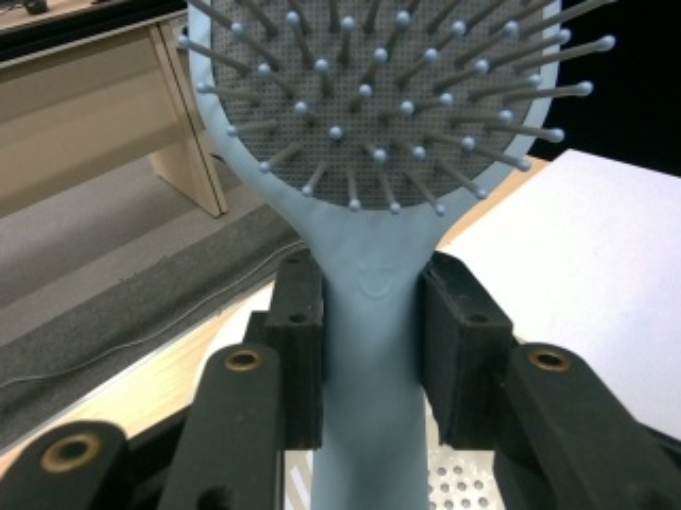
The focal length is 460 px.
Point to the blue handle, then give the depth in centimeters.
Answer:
(369, 351), 9.4 centimeters

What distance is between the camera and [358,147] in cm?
8.5

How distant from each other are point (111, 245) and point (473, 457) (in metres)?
1.731

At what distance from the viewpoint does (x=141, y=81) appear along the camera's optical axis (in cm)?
136.4

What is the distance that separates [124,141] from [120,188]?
705mm

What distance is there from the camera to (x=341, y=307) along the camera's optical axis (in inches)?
3.70

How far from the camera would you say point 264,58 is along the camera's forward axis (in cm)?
7.9

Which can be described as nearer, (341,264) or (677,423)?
(341,264)

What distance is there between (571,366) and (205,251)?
1630mm

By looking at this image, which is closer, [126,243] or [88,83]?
[88,83]

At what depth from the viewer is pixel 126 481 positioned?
0.060m

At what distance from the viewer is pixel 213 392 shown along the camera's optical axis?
0.064m

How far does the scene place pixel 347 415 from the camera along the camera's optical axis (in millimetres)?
96

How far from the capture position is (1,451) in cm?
109.0

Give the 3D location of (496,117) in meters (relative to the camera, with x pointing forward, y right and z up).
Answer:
(0.083, 0.028, 0.025)

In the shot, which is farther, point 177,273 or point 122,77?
point 177,273

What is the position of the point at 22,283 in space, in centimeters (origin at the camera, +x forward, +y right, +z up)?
(158.0, -111.4, -10.1)

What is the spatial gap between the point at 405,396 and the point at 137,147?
1549 mm
